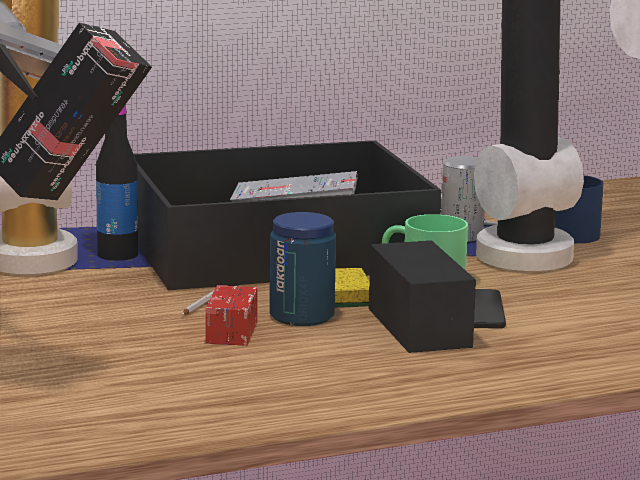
What's the distance from my viewpoint to the box @ column 422, row 296 in metres? Return JSON. Answer: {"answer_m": 2.38}
How far apart, point to point, are pixel column 573, row 89 and the jar @ column 302, row 269 in metres? Return JSON. Answer: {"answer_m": 1.25}
How far is the sponge @ column 351, row 288 from me, looking through this camera in metres? Return JSON. Answer: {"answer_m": 2.56}
distance from the sponge @ column 351, row 288 to the box @ column 422, row 296 in metres? Return JSON. Answer: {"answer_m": 0.20}
What's the distance from my viewpoint to the jar @ column 302, row 269 in metres? Return JSON. Answer: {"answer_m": 2.46}
Please tell me the depth of pixel column 554, row 123 as seen from the camera. Give it in metres. Return JSON. Answer: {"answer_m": 2.71}
Which sits closer to the camera, pixel column 206, row 228 or pixel column 237, row 131, in this frame? Return JSON. Answer: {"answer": "pixel column 206, row 228"}
What's the depth to pixel column 564, row 167 in metres? Return JSON. Answer: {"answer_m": 2.71}
